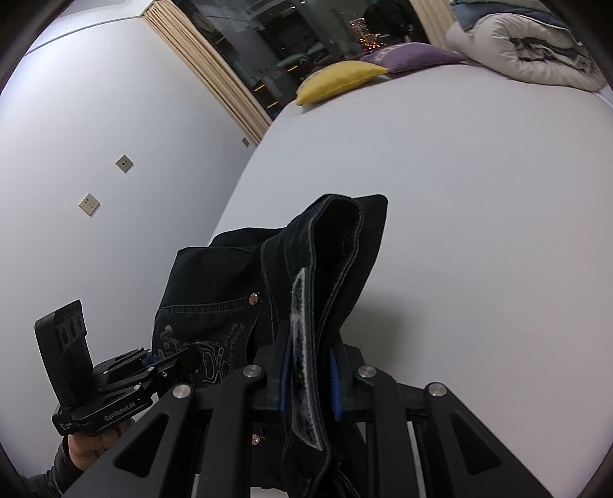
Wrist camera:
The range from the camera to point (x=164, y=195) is 1.218 m.
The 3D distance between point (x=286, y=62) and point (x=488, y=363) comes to 3.277 m.
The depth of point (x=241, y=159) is 1.948 m.
